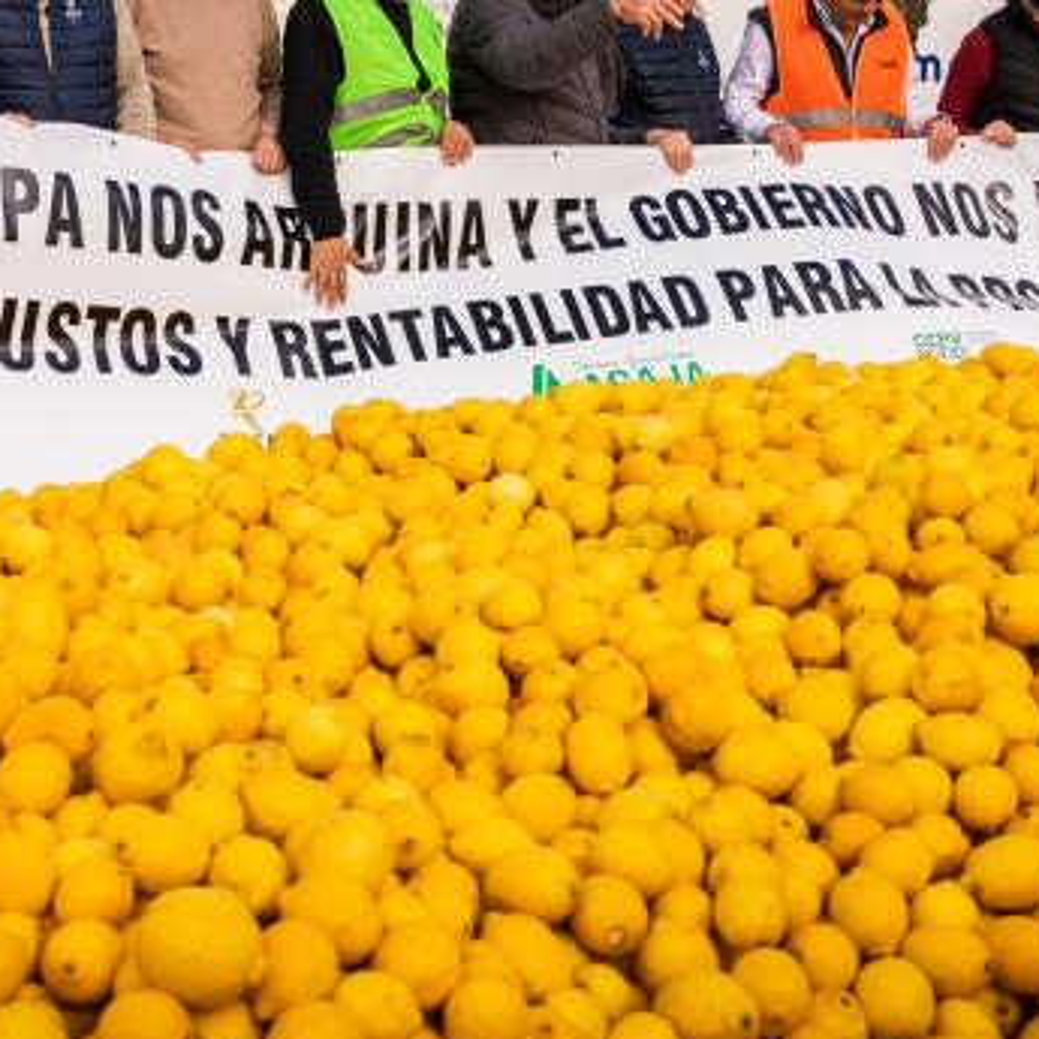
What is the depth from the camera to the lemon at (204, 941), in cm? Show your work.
Edge pixels: (128, 945), (263, 945)
Physical span across the line of sight: about 15.4 cm
Span in pixels = 263 - 128 = 135 px
Focal length: about 1730 px
Distance = focal length * physical span / span in pixels = 1730 * 15.4 / 135 = 197.3 cm
